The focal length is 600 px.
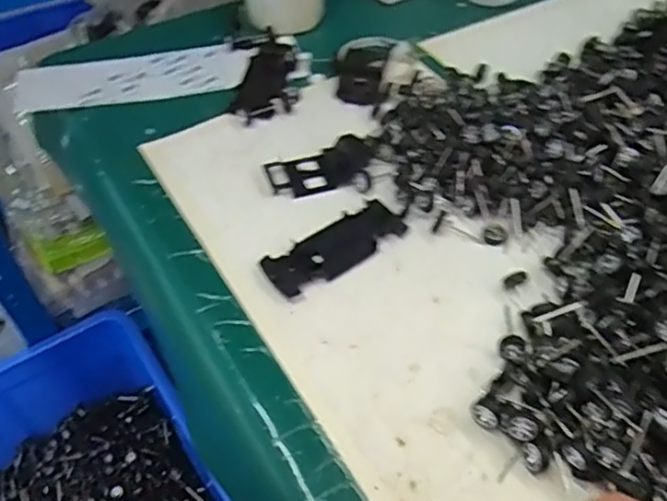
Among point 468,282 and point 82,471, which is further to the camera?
point 82,471

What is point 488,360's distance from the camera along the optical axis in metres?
0.435

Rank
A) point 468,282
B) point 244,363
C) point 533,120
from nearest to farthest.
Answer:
point 244,363
point 468,282
point 533,120

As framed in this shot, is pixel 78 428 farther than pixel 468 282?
Yes

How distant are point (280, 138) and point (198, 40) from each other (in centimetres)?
18.8

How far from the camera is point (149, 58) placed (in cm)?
65.8

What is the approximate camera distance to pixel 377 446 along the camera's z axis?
39.3cm

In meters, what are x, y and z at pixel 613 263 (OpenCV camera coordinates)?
(0.215, 0.010, 0.465)

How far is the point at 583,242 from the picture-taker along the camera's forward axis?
0.484 m

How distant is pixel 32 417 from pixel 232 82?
28.08 inches

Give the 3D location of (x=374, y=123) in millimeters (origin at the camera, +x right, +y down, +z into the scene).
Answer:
(41, -126, 601)

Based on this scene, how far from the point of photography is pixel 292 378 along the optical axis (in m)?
0.421

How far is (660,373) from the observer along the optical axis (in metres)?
0.398

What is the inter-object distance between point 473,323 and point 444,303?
2.7cm

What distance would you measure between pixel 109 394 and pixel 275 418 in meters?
0.795

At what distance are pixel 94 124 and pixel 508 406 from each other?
45.7 centimetres

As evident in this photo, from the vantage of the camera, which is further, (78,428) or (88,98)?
(78,428)

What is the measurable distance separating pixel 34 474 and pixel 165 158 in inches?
28.64

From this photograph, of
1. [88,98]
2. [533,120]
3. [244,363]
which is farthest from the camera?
[88,98]

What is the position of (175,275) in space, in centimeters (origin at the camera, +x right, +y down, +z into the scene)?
(-12.8, 2.0, 48.8)

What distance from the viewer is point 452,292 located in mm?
476

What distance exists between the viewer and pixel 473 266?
0.490 meters

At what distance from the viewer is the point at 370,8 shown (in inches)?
31.16
